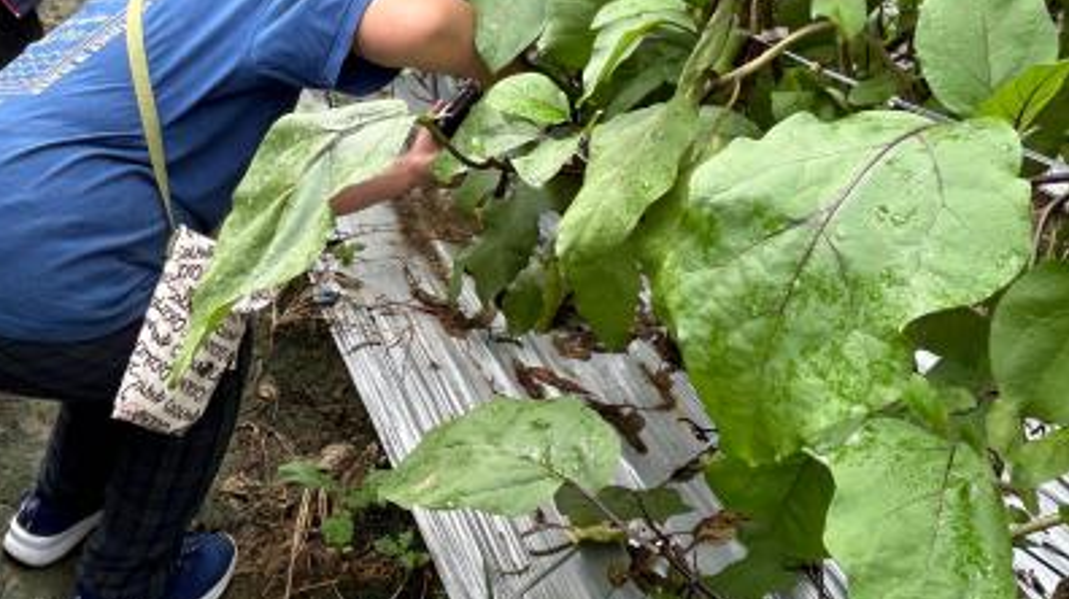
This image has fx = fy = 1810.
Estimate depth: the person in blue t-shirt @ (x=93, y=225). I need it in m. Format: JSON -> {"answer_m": 2.49}
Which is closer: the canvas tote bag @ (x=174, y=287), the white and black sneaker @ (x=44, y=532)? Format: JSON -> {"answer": "canvas tote bag"}
